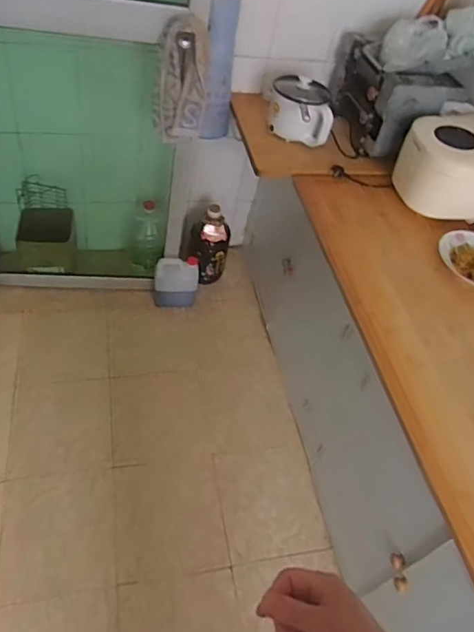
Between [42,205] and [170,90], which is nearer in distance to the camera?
[170,90]

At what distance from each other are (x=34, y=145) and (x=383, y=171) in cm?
114.5

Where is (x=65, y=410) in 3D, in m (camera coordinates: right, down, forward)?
(-0.552, 0.292, 1.618)

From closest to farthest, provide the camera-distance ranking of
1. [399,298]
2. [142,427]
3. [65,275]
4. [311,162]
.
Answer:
[399,298]
[311,162]
[142,427]
[65,275]

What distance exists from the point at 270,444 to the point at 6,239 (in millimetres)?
1159

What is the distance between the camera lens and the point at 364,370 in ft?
4.329

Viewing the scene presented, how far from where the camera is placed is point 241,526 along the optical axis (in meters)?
1.508

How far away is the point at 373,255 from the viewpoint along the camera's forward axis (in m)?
1.234

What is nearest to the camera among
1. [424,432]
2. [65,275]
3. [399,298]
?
[424,432]

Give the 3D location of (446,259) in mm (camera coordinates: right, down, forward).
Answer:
(521, -147, 1263)

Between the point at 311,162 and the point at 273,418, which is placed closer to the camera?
the point at 311,162

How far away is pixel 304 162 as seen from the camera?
142.7 cm

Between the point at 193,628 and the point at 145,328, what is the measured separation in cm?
92.8

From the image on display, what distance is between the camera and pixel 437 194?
1.326m

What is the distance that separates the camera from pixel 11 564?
1.328 meters

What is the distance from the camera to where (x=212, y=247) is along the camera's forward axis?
6.256 feet

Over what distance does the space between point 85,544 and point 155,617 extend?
0.818 ft

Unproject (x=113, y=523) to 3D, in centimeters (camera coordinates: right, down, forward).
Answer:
(-34.5, 55.8, 144.3)

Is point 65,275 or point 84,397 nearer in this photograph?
point 84,397

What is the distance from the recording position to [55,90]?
1494 millimetres

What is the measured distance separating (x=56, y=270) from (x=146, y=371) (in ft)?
1.687

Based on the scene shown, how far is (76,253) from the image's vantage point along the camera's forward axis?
183.6cm
